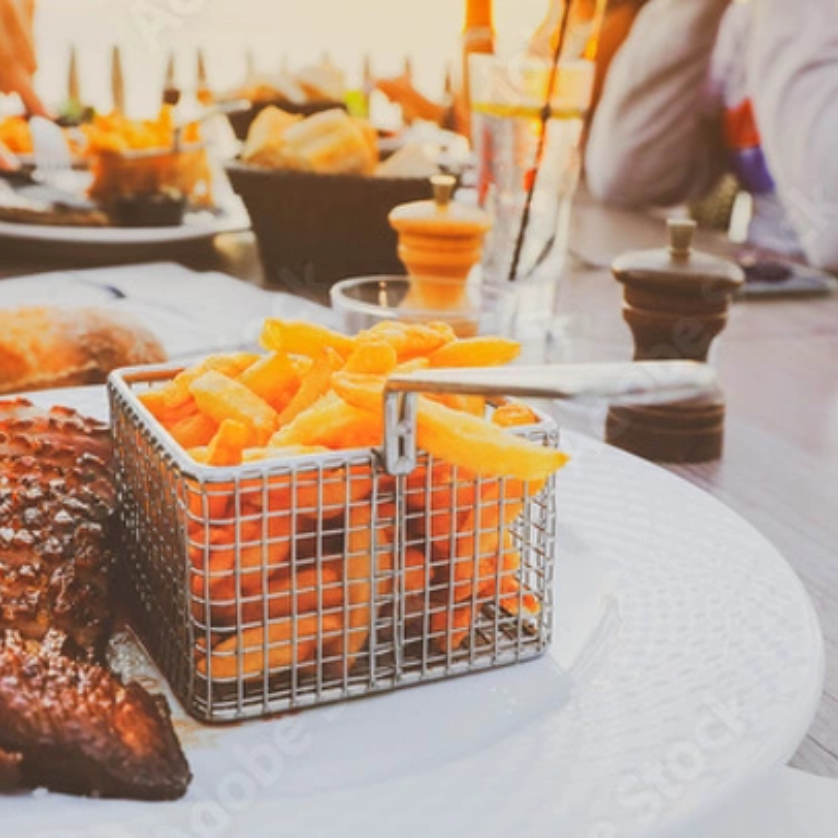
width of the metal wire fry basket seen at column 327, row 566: 10 cm.
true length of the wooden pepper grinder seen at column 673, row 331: 10 cm.
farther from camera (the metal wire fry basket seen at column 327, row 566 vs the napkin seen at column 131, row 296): The napkin.
